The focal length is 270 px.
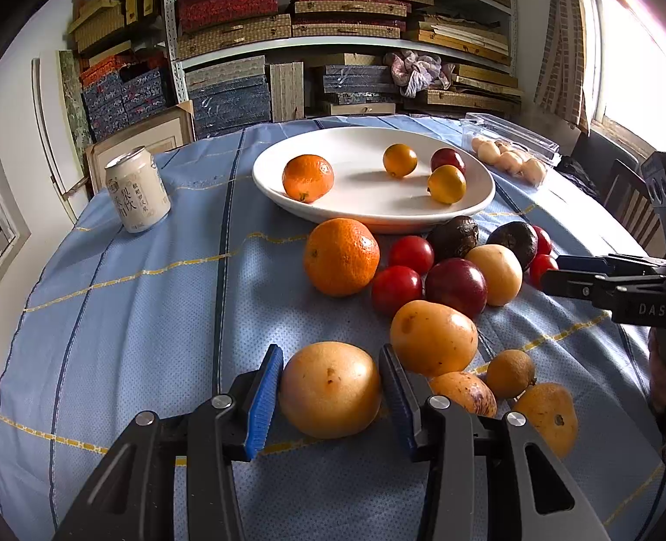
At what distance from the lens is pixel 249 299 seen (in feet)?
0.56

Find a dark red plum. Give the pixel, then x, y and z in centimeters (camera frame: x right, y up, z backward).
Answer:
(456,287), at (6.9, -0.9, -13.8)

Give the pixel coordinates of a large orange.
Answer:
[341,256]

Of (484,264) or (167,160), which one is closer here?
(484,264)

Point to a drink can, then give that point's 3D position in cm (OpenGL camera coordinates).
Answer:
[138, 190], at (-20.0, 8.5, -21.3)

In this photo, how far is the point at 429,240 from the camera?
0.18 m

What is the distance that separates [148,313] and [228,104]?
1280 mm

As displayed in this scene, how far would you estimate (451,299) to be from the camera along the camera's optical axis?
138 millimetres

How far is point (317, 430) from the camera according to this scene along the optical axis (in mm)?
92

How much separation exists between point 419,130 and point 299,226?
1.393 feet

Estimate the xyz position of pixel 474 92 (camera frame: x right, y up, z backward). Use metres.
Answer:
(0.785, 1.008, -1.097)

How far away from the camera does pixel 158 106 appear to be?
0.96m

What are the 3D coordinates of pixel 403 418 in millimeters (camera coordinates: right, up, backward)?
(22, -46, -73)

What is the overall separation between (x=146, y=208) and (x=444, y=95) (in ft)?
4.64

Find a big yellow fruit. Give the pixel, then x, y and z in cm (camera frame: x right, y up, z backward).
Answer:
[330,390], at (-0.1, -4.4, -9.2)

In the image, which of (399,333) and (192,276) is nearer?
(399,333)

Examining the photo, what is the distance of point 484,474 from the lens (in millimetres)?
84

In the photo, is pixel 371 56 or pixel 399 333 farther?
pixel 371 56

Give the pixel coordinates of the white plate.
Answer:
(352, 214)

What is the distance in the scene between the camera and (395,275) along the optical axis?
15.2cm

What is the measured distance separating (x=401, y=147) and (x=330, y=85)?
1.14m

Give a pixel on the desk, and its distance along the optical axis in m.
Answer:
[113, 314], 0.167 m

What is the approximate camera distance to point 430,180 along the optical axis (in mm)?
236
